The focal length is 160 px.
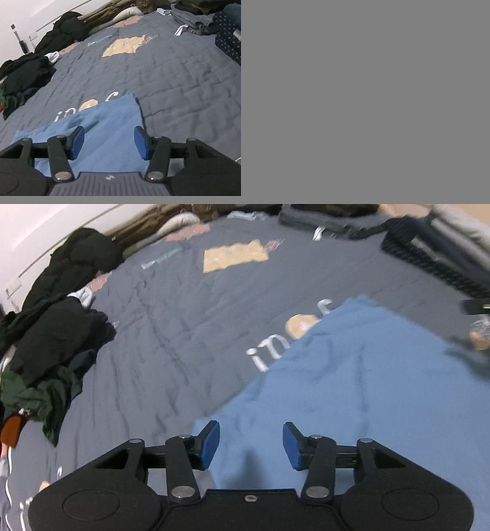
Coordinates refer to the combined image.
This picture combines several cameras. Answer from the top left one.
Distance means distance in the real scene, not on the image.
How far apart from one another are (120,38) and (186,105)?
641mm

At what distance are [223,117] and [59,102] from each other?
0.46 metres

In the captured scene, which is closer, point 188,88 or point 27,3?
point 188,88

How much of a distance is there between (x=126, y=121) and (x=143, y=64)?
9.17 inches

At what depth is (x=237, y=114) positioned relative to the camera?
0.664ft

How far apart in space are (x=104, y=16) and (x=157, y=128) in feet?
3.94

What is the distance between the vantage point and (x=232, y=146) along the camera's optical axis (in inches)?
6.77

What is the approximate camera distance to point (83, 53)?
873 millimetres

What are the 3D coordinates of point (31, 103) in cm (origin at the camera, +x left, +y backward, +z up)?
(37.8, -59.5, -2.7)

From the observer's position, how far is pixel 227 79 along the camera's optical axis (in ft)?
0.88

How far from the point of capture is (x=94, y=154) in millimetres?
257

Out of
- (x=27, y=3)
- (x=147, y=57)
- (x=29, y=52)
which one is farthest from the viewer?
(x=29, y=52)

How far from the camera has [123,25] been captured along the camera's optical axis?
103.8 cm

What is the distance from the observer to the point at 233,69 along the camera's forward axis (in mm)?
276

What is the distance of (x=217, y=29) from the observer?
419 millimetres

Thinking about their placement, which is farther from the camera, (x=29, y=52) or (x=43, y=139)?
(x=29, y=52)

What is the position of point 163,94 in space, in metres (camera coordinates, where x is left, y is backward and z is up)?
(-0.091, -0.324, 0.006)
